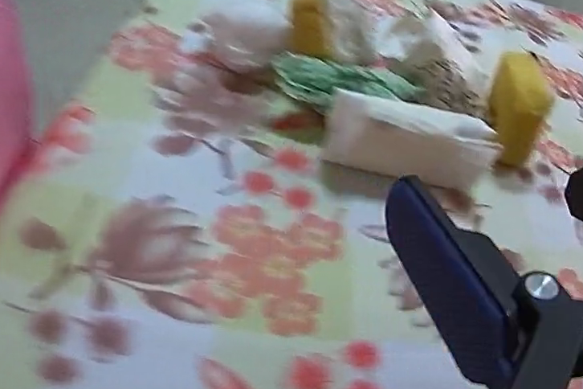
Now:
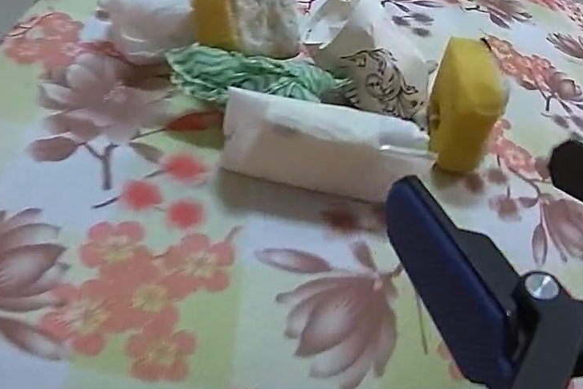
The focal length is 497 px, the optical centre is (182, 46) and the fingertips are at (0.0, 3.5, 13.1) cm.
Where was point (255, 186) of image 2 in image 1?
[353, 175]
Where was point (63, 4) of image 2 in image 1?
[160, 18]
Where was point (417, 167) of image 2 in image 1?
[485, 156]
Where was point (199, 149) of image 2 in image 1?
[300, 144]
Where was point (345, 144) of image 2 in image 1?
[431, 136]
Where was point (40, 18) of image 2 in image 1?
[140, 30]
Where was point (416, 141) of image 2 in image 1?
[486, 135]
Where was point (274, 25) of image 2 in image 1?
[358, 39]
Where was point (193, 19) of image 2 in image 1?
[291, 33]
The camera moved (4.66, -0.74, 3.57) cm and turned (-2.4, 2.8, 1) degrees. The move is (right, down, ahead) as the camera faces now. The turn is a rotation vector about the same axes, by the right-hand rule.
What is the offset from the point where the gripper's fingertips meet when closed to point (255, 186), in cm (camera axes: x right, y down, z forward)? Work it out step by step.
Same point in image 1: (353, 175)
Lens distortion: too large to triangulate
Estimated depth ≈ 22.4 cm
Right of the camera ≈ 3.4 cm
Down from the camera ≈ 6.5 cm
Offset = (right, down, depth) - fingertips = (3.4, 6.5, 22.4) - (0.0, 3.5, 13.1) = (3.4, 3.0, 9.3) cm
Between the fingers? no
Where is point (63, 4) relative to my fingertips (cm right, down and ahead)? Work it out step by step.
Same point in image 1: (160, 18)
Lens distortion: small
Without the rotation = (160, 18) rotated by (2.4, -2.8, -1) degrees = (135, -2)
Disparity in x = 135 - 63 = 72 px
Pixels from centre = 135 - 182 = -47 px
Depth = (focal length * move right - pixels from centre * move ahead) / disparity = (497 * 4.66 - (-47) * 3.57) / 72 = (2316.02 - (-167.79)) / 72 = 2483.81 / 72 = 34.5 cm
Right of the camera ≈ -8.5 cm
Down from the camera ≈ -3.0 cm
Offset = (right, down, depth) - fingertips = (-8.5, -3.0, 34.5) - (0.0, 3.5, 13.1) = (-8.5, -6.5, 21.4) cm
Between the fingers? no
